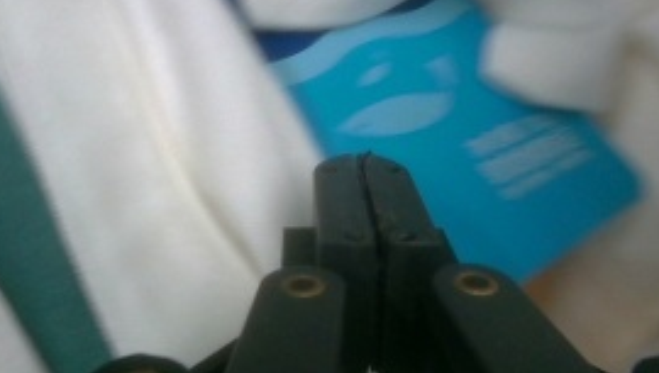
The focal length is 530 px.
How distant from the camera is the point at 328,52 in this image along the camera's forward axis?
5.75 inches

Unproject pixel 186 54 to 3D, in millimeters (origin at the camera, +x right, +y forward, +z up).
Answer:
(-39, 142, 36)

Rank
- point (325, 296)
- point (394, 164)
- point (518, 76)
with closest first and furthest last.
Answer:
point (325, 296), point (394, 164), point (518, 76)

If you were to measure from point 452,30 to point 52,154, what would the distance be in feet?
0.393

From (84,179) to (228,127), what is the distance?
45 millimetres

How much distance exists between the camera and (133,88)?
14.9cm

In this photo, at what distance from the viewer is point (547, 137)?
0.143 m

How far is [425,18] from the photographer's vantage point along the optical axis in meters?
0.157

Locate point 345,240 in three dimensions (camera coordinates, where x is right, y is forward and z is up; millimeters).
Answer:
(2, 81, -8)

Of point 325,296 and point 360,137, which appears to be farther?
point 360,137

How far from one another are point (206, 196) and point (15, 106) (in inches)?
2.68

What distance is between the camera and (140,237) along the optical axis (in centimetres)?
13.4

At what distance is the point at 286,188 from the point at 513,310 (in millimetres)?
63

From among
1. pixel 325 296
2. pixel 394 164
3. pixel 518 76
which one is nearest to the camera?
pixel 325 296

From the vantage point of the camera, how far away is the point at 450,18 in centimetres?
15.8

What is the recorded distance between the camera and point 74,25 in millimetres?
157

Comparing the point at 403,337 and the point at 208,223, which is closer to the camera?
the point at 403,337

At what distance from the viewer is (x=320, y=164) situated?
0.359ft

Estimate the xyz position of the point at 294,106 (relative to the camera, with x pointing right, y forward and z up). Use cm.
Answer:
(-0.9, 12.6, 1.9)

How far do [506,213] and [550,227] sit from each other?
0.011 meters

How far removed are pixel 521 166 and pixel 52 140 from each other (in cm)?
12.7

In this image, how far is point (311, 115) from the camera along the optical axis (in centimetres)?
12.3
